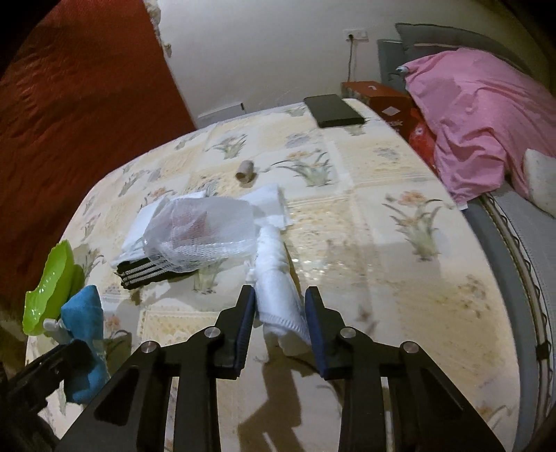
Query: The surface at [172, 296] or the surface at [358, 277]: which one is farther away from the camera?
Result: surface at [172, 296]
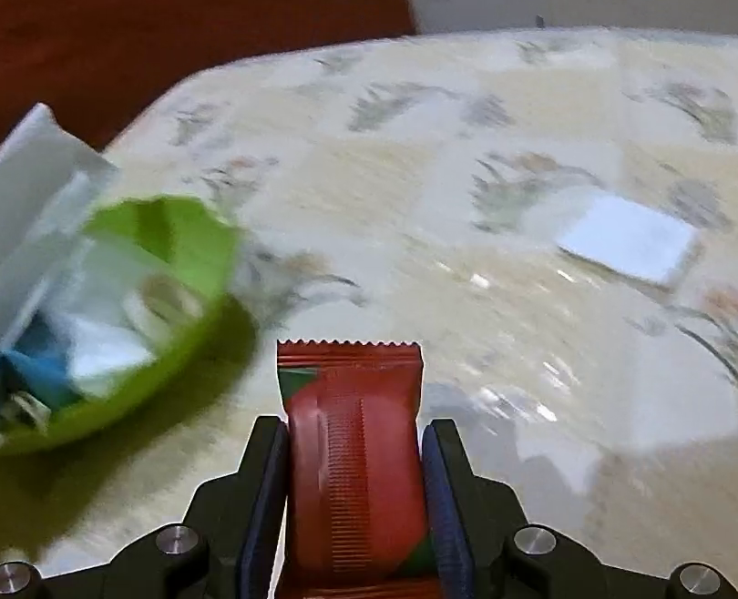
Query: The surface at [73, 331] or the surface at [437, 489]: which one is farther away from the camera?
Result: surface at [73, 331]
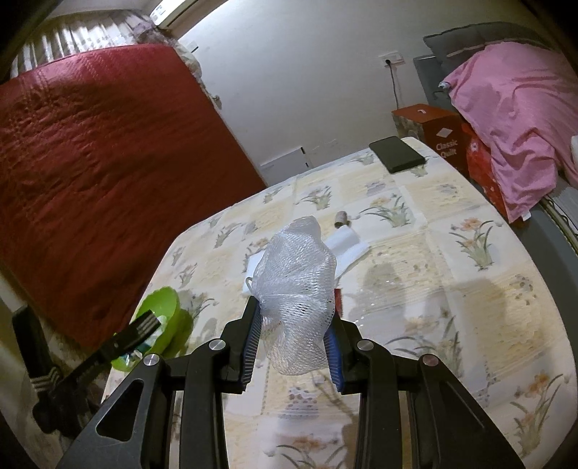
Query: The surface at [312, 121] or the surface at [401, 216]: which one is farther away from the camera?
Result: surface at [312, 121]
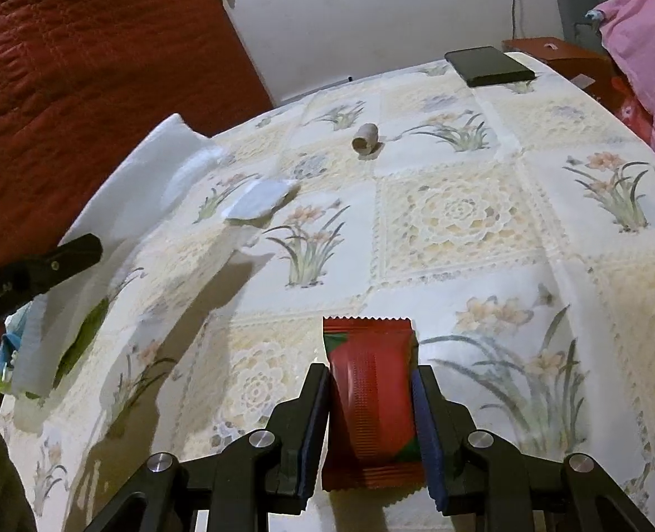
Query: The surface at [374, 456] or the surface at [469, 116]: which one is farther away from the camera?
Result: surface at [469, 116]
